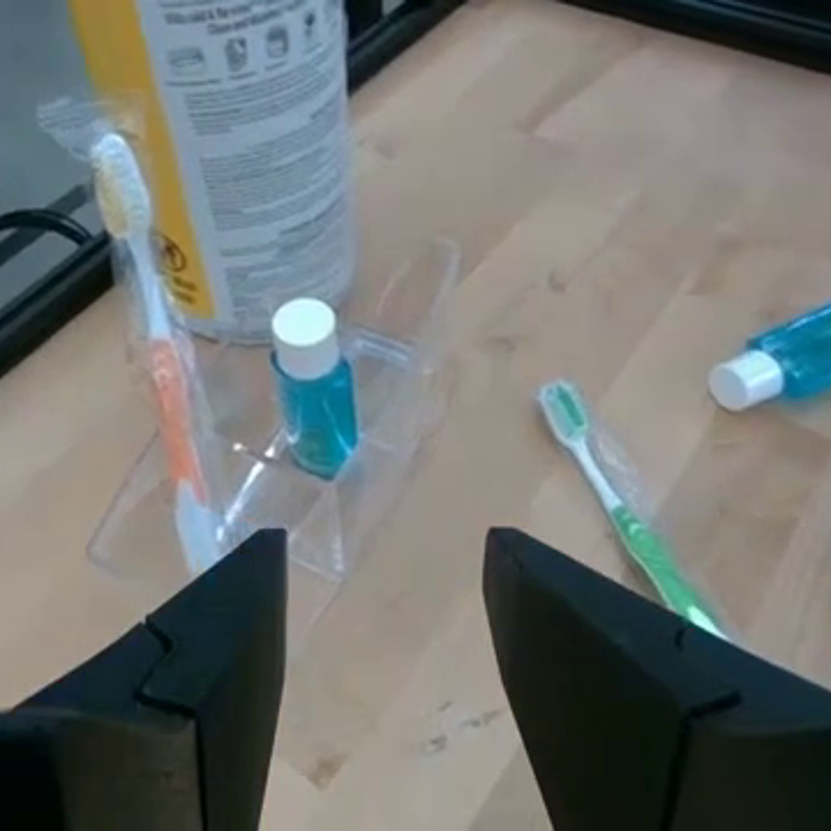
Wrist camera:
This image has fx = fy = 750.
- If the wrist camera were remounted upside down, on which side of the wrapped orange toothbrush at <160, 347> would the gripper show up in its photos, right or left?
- Left.
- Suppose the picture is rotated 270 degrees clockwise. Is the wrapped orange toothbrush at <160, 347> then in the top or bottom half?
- Bottom.
